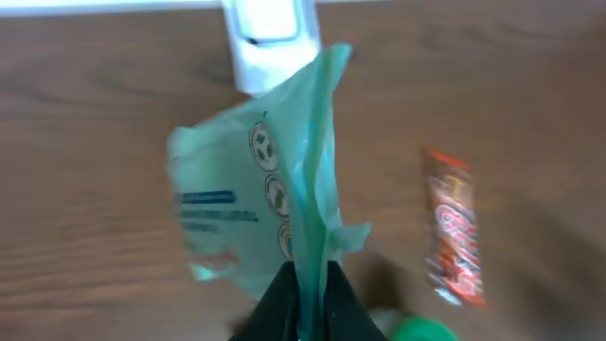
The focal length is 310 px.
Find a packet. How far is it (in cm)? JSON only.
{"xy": [453, 259], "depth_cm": 35.5}
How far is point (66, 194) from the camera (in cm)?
30.3
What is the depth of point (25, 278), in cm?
27.5
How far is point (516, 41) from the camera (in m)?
0.516
